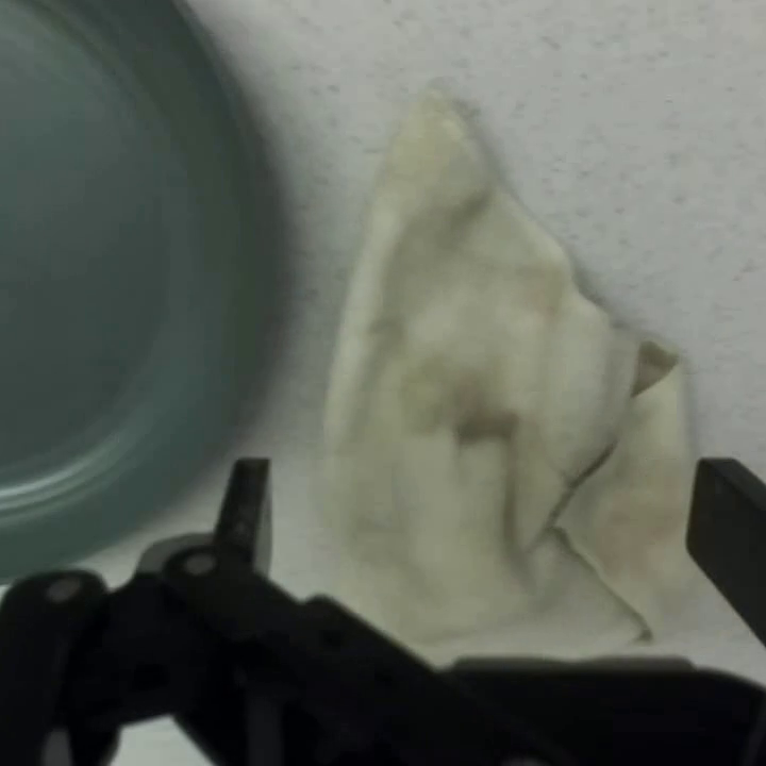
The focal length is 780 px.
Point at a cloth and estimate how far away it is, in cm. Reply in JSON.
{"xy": [461, 318], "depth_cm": 28.7}
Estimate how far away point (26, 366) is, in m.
0.293
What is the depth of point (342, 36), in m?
0.262
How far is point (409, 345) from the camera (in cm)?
28.8
